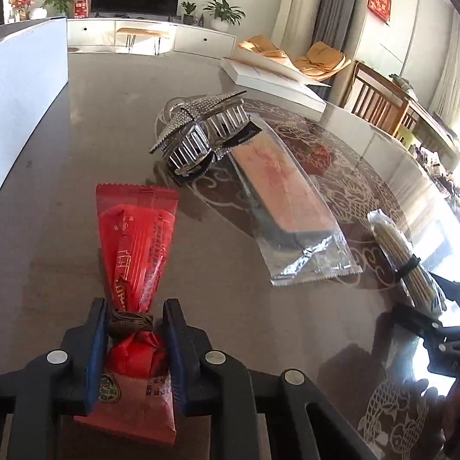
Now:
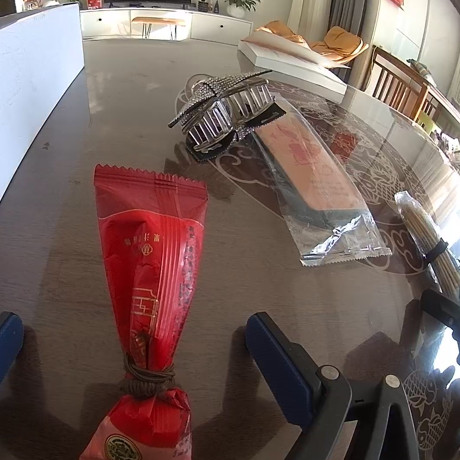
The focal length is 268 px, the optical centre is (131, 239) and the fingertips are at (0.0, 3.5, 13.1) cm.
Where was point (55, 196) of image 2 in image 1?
[37, 216]
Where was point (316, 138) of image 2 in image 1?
[291, 160]
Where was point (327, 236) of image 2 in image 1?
[298, 256]
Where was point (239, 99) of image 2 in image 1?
[216, 121]
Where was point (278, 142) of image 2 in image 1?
[253, 164]
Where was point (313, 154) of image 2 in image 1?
[287, 176]
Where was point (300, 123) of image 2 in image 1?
[276, 145]
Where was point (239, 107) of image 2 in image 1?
[216, 128]
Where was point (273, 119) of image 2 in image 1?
[250, 137]
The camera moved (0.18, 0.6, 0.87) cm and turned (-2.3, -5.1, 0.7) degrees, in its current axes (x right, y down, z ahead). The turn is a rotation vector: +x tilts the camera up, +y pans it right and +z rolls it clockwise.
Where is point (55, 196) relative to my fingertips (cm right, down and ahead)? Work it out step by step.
Same point in image 1: (37, 216)
Lens distortion: small
With the camera's turn undone = (37, 216) rotated by (2.3, 5.1, -0.7) degrees = (62, 207)
Parallax in y = 207 - 196 = 11 px
Pixels from centre = 207 - 239 = -32 px
Depth = (focal length × move down - pixels from centre × move ahead) / parallax = (268 × 0.6 - (-32) × 0.87) / 11 = (160.8 - (-27.84)) / 11 = 188.64 / 11 = 17.1 cm
Right of the camera ≈ -5.0 cm
Down from the camera ≈ -2.9 cm
From the fingertips = (right, down, depth) - fingertips = (-5.0, -2.9, 17.1) - (0.0, 3.5, 13.1) = (-5.0, -6.4, 4.0) cm
Between the fingers? no
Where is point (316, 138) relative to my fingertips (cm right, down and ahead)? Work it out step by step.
Same point in image 1: (291, 160)
Lens distortion: too large to triangulate
Depth ≈ 19.2 cm
Right of the camera ≈ 17.2 cm
Down from the camera ≈ -9.4 cm
From the fingertips = (right, down, depth) - fingertips = (17.2, -9.4, 19.2) - (0.0, 3.5, 13.1) = (17.2, -12.9, 6.1) cm
Between the fingers? no
